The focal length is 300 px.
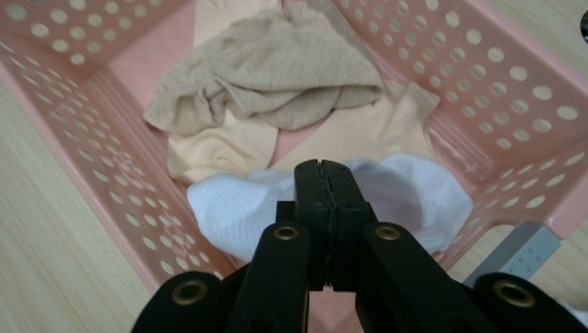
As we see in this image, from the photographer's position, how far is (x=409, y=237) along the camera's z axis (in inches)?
2.80

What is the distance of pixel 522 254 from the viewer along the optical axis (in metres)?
0.124

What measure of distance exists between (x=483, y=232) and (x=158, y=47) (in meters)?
0.265

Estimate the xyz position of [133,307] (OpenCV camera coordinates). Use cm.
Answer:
(-11.1, 9.8, 20.7)

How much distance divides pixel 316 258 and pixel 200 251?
5.06 inches

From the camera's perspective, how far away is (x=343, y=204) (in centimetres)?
8.2

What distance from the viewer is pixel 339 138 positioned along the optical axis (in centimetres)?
22.1

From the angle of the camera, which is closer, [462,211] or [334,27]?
[462,211]

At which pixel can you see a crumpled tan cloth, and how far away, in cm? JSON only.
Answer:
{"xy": [271, 68], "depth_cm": 21.2}

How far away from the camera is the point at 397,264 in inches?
2.43

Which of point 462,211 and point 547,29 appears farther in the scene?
point 547,29

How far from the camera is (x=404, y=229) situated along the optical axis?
7.5cm

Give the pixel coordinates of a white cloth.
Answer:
[236,204]

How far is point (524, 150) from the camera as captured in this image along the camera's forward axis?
184 millimetres

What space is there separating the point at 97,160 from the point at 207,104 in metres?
0.080

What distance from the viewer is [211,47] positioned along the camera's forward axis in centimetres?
23.0

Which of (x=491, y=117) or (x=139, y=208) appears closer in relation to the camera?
(x=139, y=208)

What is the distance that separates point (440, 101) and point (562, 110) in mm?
73

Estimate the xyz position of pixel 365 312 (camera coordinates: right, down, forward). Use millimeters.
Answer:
(18, 36, 74)
